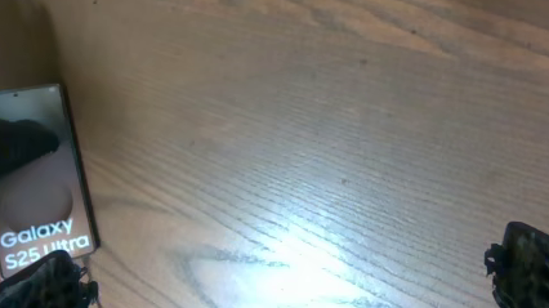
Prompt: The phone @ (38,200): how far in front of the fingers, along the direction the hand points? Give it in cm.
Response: Roughly 23.7 cm.

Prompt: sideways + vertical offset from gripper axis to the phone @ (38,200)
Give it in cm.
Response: Left: 21.3 cm, then down: 14.9 cm.

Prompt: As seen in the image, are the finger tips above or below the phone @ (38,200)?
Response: Below.

